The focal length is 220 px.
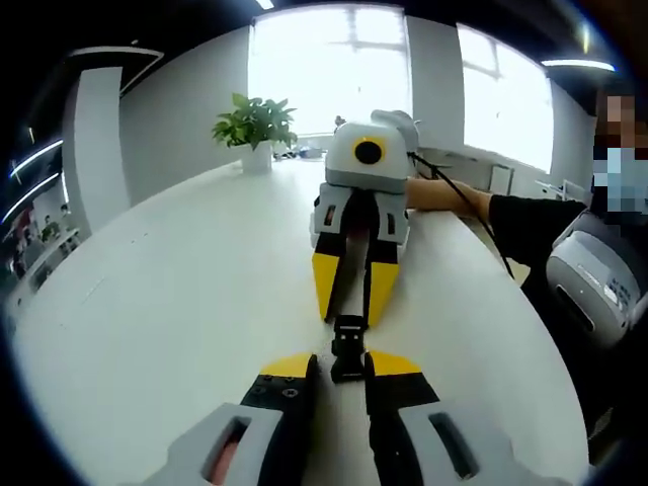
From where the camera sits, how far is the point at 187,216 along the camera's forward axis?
0.383 meters

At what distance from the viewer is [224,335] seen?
0.140 metres

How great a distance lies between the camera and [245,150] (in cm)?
75.0

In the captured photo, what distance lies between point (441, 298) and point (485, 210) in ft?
0.856

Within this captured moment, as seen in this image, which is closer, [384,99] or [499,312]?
[499,312]

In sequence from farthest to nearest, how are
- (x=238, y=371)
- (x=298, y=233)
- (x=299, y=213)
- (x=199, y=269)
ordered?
(x=299, y=213), (x=298, y=233), (x=199, y=269), (x=238, y=371)

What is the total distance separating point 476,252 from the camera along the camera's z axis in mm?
228

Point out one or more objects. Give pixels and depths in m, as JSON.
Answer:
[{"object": "white bench", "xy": [153, 304], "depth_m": 0.160}, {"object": "black buckle", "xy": [348, 349], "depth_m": 0.122}]

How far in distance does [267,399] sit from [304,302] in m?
0.109

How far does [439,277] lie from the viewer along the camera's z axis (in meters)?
0.192

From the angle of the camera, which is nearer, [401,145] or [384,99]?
[401,145]

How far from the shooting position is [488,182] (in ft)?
6.781

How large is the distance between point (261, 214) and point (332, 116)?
84.24 inches

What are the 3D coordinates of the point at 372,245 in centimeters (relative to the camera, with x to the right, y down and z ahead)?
(3.2, -0.8, 17.4)

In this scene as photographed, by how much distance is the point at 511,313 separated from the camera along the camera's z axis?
140 mm

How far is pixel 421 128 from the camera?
1.856 m

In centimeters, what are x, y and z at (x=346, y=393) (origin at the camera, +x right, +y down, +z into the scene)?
(0.8, 8.0, 10.5)

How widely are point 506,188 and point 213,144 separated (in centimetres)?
366.7
